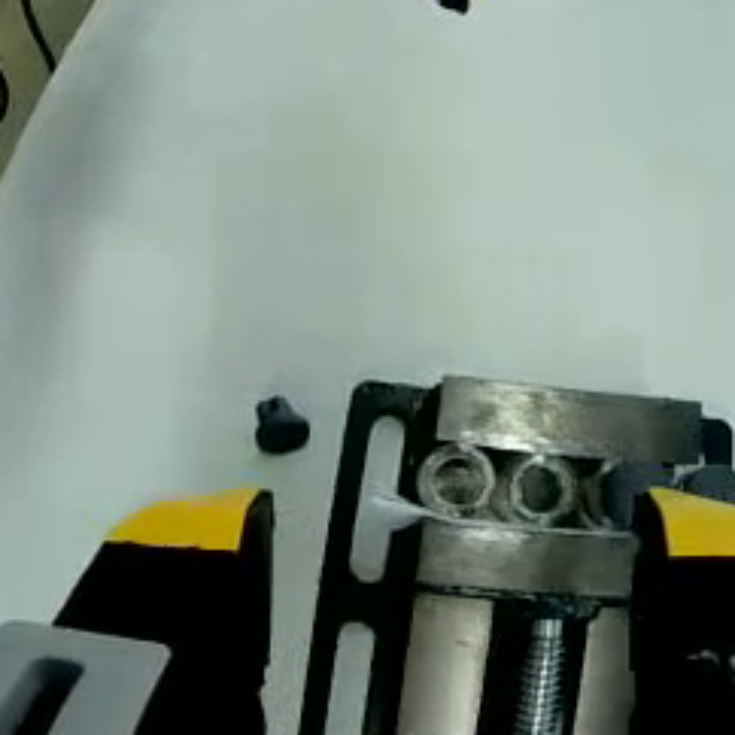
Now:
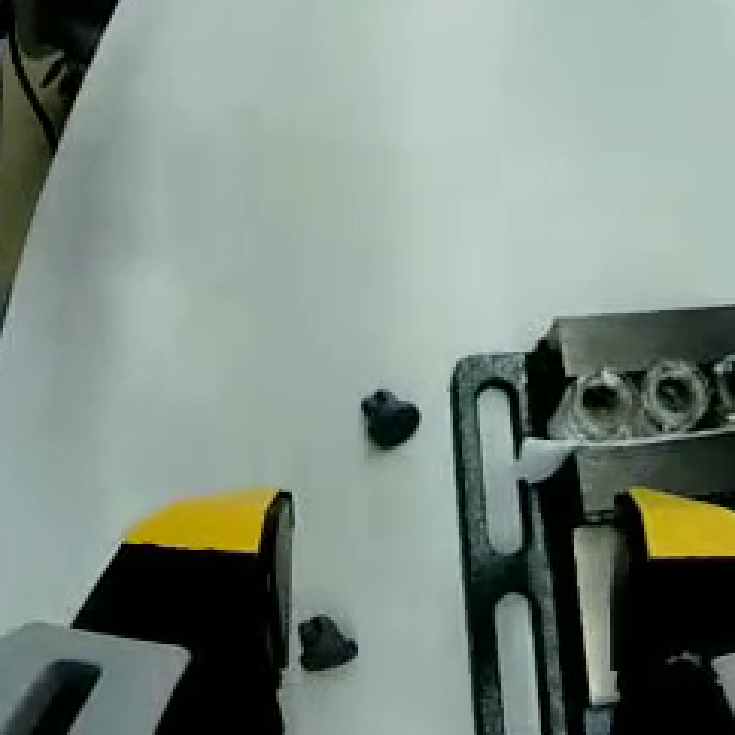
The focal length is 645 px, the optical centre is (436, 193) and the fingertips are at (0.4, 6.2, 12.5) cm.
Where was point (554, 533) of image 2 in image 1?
[401, 582]
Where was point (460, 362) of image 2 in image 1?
[361, 385]
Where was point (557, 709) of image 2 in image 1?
out of view
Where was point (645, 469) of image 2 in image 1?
[498, 551]
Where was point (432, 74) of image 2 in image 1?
[420, 71]
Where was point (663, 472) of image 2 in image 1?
[515, 557]
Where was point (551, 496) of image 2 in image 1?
[409, 545]
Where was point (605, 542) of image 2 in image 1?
[445, 606]
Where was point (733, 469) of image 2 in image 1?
[588, 574]
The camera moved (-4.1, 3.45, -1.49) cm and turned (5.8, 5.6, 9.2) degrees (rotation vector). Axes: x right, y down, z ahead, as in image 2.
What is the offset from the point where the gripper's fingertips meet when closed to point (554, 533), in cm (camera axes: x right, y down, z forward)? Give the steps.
Same point in image 1: (401, 582)
Lens distortion: too large to triangulate
Depth by eye: about 17.8 cm
Right of the camera: about 3.6 cm
Down from the camera: about 10.5 cm
Offset = (right, down, depth) - fingertips = (3.6, 10.5, 17.8) - (0.4, 6.2, 12.5) = (3.2, 4.3, 5.3) cm
Between the fingers? no
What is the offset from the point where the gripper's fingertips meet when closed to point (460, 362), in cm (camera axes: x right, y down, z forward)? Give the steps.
Same point in image 1: (361, 385)
Lens distortion: small
Corrected for the turn = (361, 385) rotated by (-5.8, -5.6, -9.2) degrees = (331, 477)
Shift in x = 331 - 460 = -129 px
Pixels from centre = 331 - 436 = -105 px
Depth = (focal length * move right - pixels from centre * move ahead) / shift = (645 * (-4.1) - (-105) * (-1.49)) / (-129) = (-2644.5 - 156.45) / (-129) = -2800.95 / (-129) = 21.7 cm
Right of the camera = (x - centre x) * depth / focal length = (460 - 436) * 21.7 / 645 = 0.8 cm
Down from the camera = (y - centre y) * depth / focal length = (362 - 193) * 21.7 / 645 = 5.7 cm
Offset = (right, down, depth) - fingertips = (0.8, 5.7, 21.7) - (0.4, 6.2, 12.5) = (0.4, -0.5, 9.2) cm
Between the fingers? no
